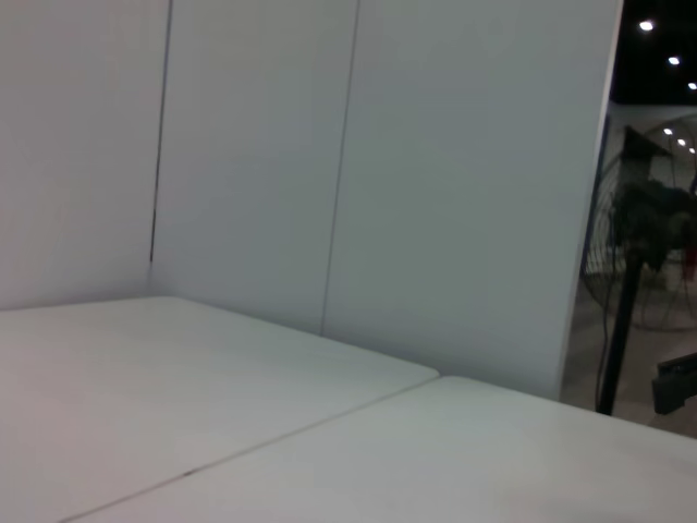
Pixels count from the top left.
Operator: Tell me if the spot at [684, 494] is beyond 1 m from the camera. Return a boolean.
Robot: False
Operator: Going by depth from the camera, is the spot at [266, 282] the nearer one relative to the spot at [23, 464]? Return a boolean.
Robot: False
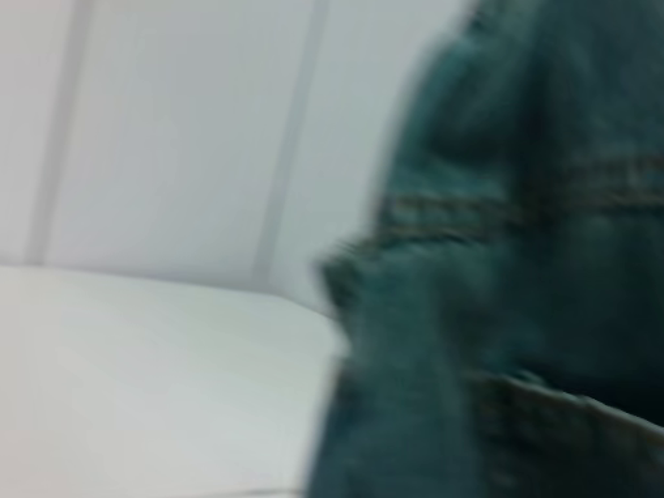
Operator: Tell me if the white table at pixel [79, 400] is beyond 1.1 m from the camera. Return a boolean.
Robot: False
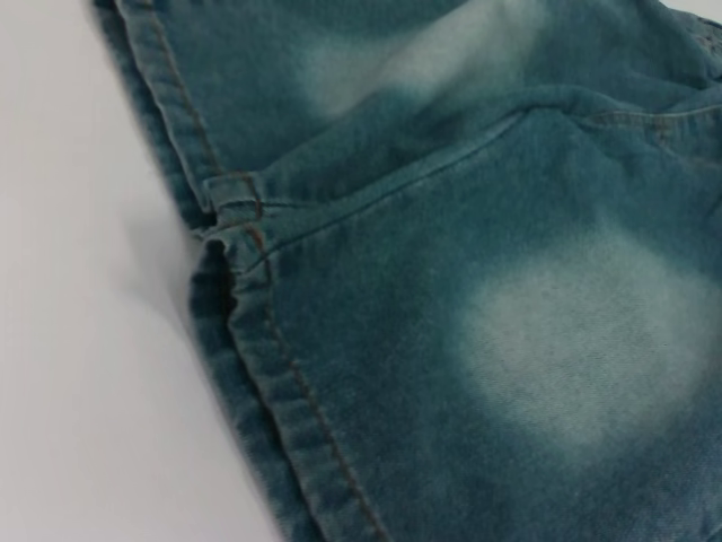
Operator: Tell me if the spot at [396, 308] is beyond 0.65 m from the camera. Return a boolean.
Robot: False
